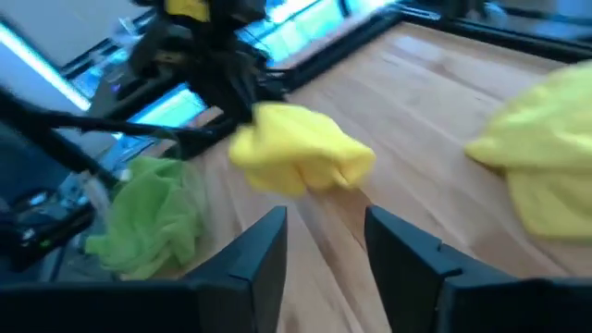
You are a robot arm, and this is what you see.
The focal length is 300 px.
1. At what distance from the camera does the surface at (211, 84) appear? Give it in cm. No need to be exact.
31 centimetres
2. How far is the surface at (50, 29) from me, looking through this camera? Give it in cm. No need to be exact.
238 centimetres
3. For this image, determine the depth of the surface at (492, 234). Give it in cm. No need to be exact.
30 centimetres
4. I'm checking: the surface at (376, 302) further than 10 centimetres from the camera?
yep
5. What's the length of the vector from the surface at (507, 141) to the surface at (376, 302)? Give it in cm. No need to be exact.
22 centimetres
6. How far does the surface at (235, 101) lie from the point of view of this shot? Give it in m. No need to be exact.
0.32 metres
